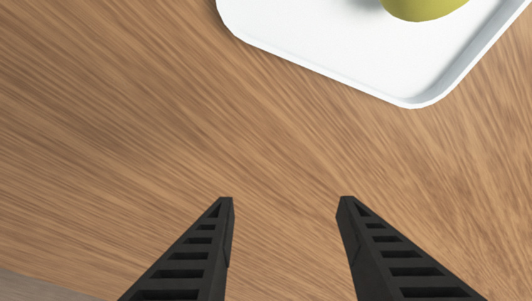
<question>Determine whether the surface at 37,4 is within 0.12 metres of the end-effector fingertips. Reply YES or NO.</question>
<answer>NO</answer>
<question>How much left-right adjustment before the fingers are lined up with the surface at 38,54, in m?</question>
<answer>Left: 0.207 metres</answer>
<question>can u tell if the surface at 235,202 is left or right of gripper</question>
<answer>Left</answer>
<question>How far ahead, along the approach direction, is the surface at 38,54 from the gripper fingers, in m?</question>
<answer>0.141 metres</answer>
<question>how far till the fingertips are even with the surface at 235,202
[m]</question>
<answer>0.145 metres</answer>
